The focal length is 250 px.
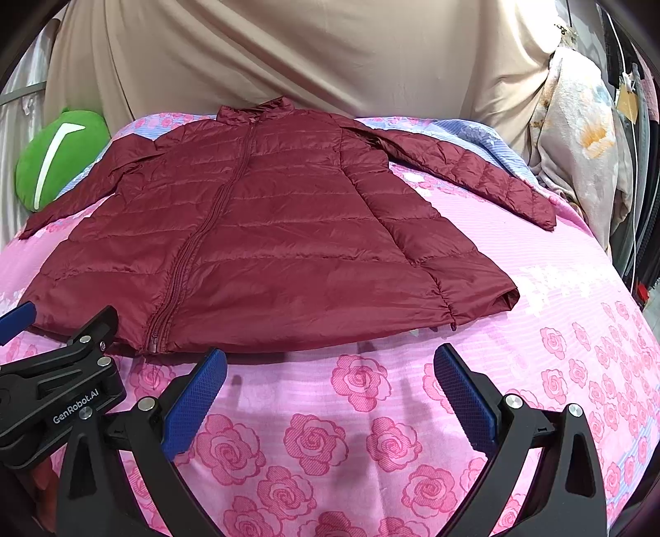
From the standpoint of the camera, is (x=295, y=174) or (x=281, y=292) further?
(x=295, y=174)

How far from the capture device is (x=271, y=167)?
0.344m

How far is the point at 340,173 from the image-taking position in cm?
33.5

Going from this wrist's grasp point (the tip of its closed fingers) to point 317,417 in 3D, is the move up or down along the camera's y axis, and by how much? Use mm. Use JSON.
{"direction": "down", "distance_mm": 35}

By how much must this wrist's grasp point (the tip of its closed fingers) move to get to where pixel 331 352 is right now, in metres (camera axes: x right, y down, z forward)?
(-0.001, 0.008, 0.017)

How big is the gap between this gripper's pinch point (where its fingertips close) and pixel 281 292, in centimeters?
4.3

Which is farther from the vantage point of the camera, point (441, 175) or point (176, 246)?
point (441, 175)

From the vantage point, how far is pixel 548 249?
0.283 meters

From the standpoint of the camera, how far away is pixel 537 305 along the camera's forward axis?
18.8 centimetres

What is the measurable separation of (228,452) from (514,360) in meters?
0.192

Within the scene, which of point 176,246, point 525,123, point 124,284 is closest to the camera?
point 124,284

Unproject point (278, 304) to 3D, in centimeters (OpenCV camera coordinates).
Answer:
(-2.9, 1.4, 13.6)

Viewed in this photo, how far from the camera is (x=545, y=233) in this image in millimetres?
323

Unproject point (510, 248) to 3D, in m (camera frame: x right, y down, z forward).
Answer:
(0.234, -0.038, 0.273)

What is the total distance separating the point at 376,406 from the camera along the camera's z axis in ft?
0.403

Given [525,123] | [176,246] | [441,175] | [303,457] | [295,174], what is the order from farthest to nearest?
1. [525,123]
2. [441,175]
3. [295,174]
4. [176,246]
5. [303,457]

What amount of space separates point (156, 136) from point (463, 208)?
717 mm

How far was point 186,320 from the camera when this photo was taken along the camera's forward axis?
12.7 centimetres

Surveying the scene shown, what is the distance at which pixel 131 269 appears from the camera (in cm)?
16.2

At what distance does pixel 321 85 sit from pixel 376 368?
2.131 ft

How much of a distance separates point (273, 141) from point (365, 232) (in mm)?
315

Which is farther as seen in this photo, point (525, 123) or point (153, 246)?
point (525, 123)

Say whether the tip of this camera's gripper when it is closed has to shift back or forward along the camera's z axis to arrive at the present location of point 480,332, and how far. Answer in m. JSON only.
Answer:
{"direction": "forward", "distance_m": 0.031}

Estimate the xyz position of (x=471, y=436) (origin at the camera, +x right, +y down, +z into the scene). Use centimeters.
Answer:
(5.0, 5.7, 6.8)

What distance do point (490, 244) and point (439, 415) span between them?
0.796 feet

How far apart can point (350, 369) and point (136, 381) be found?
0.137 metres

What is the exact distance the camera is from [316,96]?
21.07 inches
